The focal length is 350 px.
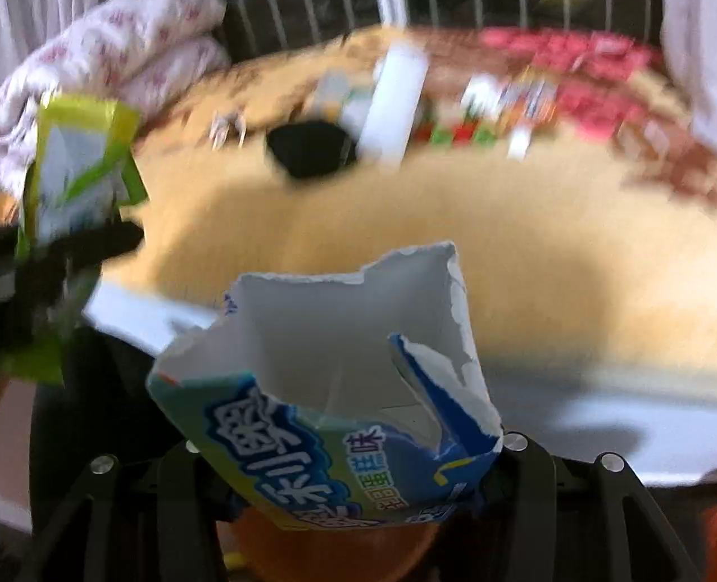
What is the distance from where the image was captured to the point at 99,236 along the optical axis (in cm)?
11.0

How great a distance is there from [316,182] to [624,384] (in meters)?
0.245

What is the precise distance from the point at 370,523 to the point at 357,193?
0.606 ft

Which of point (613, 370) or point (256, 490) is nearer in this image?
point (256, 490)

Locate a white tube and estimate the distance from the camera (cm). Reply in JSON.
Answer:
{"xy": [395, 106], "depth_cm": 23.3}

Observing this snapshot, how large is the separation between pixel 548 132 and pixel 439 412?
349 mm

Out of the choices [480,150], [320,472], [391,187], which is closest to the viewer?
[320,472]

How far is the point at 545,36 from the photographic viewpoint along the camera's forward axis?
19.19 inches

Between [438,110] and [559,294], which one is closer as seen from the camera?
[559,294]

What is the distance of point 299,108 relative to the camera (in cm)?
40.9

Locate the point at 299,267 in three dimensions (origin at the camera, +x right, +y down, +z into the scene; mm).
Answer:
(-34, -13, 196)

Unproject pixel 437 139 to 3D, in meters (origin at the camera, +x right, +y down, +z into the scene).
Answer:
(0.068, -0.131, 0.273)

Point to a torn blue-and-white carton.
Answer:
(339, 387)

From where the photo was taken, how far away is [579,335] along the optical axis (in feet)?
0.481

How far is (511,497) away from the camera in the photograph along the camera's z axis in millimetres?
64

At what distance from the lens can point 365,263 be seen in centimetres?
18.2

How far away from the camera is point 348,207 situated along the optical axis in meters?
0.207

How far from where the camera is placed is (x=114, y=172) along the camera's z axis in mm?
110

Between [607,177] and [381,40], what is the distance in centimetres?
59.6
